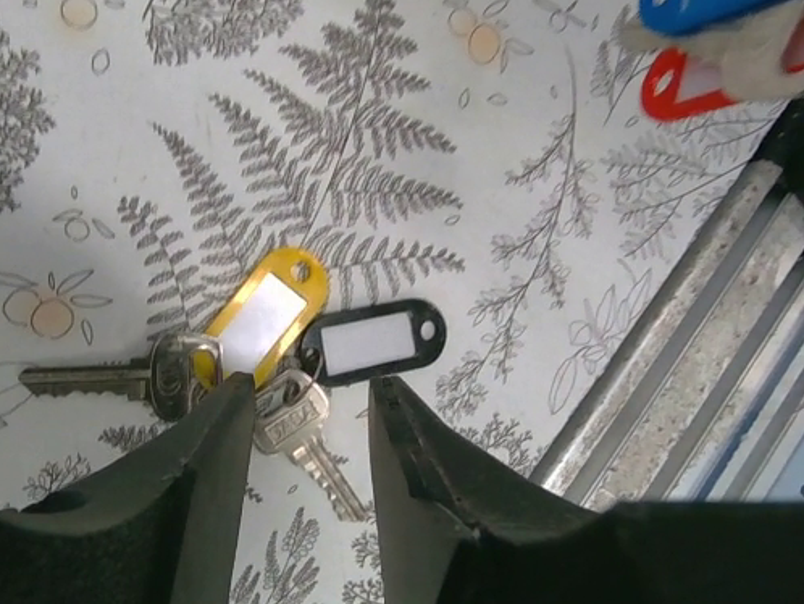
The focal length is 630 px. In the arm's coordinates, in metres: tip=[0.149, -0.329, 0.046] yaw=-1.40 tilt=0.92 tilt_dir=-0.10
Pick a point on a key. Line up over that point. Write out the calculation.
Key: pixel (293, 404)
Spot straight below the gripper: (269, 375)
Offset right in the image ≈ 0.007 m
Offset up in the image ≈ -0.008 m
Image right, in the arm's axes = (cos(yaw), sin(yaw)) = (cos(-1.40), sin(-1.40)) = (0.170, -0.985)
Image up, in the arm's axes = (-sin(yaw), cos(yaw)) = (0.985, 0.170)
Move = offset right * image right + offset up * image up = 0.007 * (0.170, -0.985) + (-0.008) * (0.985, 0.170) = (-0.007, -0.008) m
Target = tip + move = (0.149, -0.329) + (-0.007, -0.008) = (0.142, -0.337) m
Length of the move = sqrt((-0.007)^2 + (-0.008)^2) = 0.011 m
Lined up before the move (within 0.02 m)? 0.011 < 0.02, so yes
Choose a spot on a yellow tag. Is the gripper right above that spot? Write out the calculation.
Yellow tag: pixel (281, 296)
Spot straight below the gripper: (269, 375)
Offset right in the image ≈ 0.003 m
Offset up in the image ≈ 0.023 m
Image right, in the arm's axes = (cos(yaw), sin(yaw)) = (cos(-1.40), sin(-1.40)) = (0.170, -0.985)
Image up, in the arm's axes = (-sin(yaw), cos(yaw)) = (0.985, 0.170)
Move = offset right * image right + offset up * image up = 0.003 * (0.170, -0.985) + 0.023 * (0.985, 0.170) = (0.023, 0.001) m
Target = tip + move = (0.149, -0.329) + (0.023, 0.001) = (0.172, -0.328) m
Length of the move = sqrt(0.023^2 + 0.001^2) = 0.023 m
Lined up (within 0.02 m)? 0.023 >= 0.02, so no
